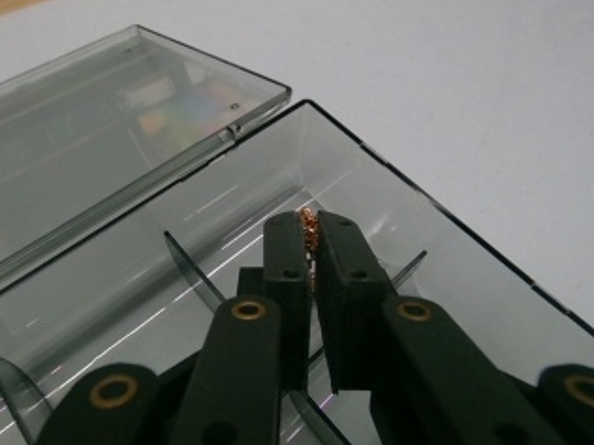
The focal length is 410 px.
What's the camera depth reading for the surface at column 531, row 27? Say it as you would aloud.
Answer:
two hundred forty-seven millimetres
How far apart are the surface at column 29, row 61 and the open box seen at column 468, row 280 in real space, point to point? Say it as you would aloud.
Answer:
two hundred sixteen millimetres
the depth at the open box seen at column 468, row 280? Say it as you would aloud.
Answer:
one hundred thirty millimetres
